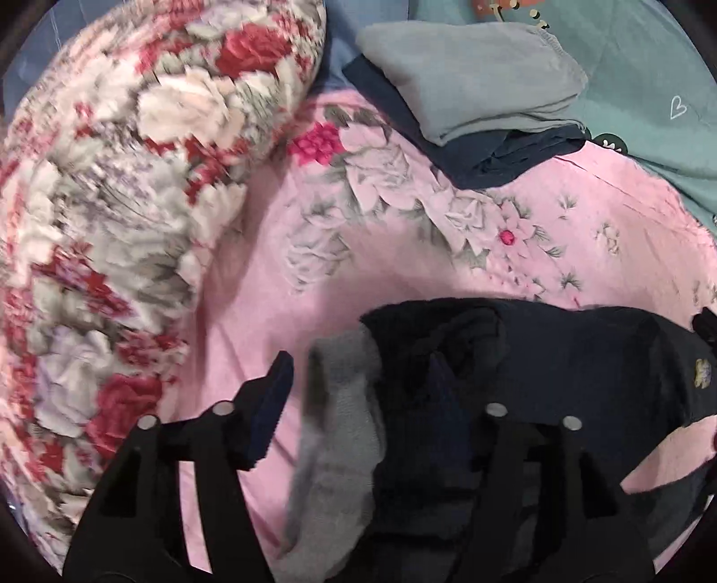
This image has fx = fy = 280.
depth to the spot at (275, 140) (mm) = 228
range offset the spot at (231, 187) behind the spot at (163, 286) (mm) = 43
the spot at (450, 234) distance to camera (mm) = 209
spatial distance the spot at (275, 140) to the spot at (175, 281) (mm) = 167
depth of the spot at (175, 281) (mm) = 134
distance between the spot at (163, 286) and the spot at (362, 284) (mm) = 131
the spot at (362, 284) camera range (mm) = 196
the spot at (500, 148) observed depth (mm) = 212
